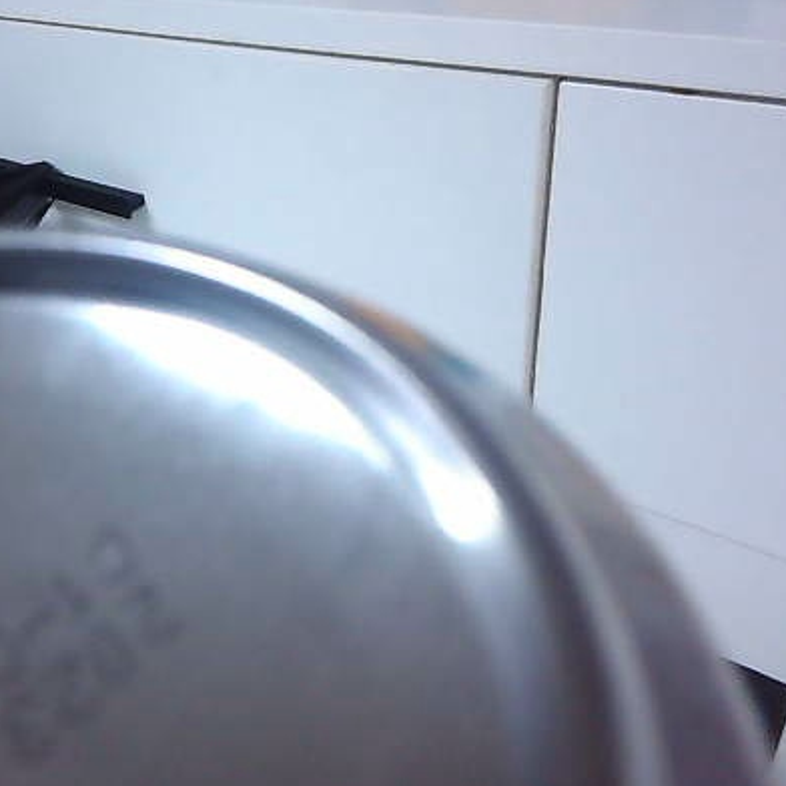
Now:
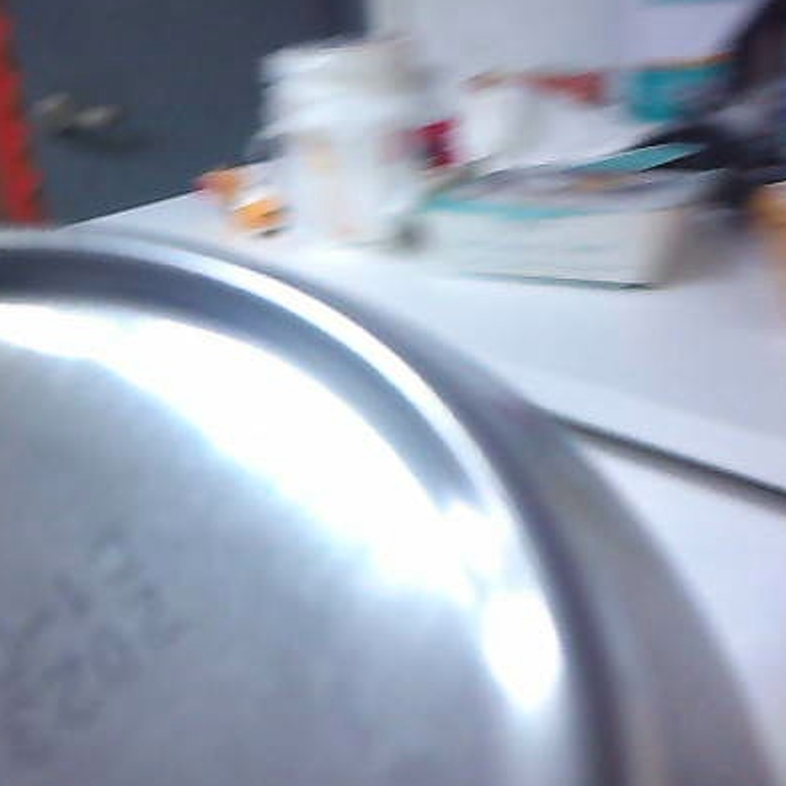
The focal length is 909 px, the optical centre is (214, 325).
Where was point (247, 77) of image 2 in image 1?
out of view
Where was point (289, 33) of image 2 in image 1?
out of view
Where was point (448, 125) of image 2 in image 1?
out of view
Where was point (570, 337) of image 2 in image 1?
out of view
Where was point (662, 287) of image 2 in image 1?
out of view
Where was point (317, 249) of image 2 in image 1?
out of view
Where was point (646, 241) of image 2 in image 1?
out of view
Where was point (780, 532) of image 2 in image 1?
[425, 107]
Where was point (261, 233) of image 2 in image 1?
out of view
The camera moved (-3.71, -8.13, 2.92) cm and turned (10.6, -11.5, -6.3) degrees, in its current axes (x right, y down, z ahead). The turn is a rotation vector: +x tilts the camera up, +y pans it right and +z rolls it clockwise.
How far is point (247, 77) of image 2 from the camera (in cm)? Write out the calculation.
Same point in image 1: out of view, so can't triangulate
Depth ≈ 132.0 cm
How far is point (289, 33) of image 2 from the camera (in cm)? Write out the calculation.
Same point in image 1: out of view, so can't triangulate
Depth ≈ 129.8 cm
